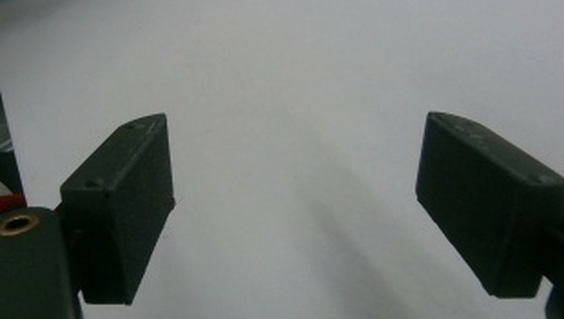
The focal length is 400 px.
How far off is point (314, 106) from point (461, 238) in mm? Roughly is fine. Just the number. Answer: 125
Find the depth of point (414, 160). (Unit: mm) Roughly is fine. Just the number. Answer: 177
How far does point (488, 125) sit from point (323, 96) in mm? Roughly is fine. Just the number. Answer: 79
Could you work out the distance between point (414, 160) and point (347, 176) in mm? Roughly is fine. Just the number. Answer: 30
